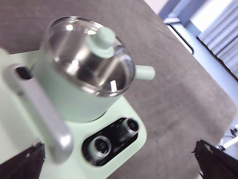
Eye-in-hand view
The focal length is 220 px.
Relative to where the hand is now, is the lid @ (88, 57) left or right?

Left.

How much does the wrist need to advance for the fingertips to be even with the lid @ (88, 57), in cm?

24.3 centimetres.

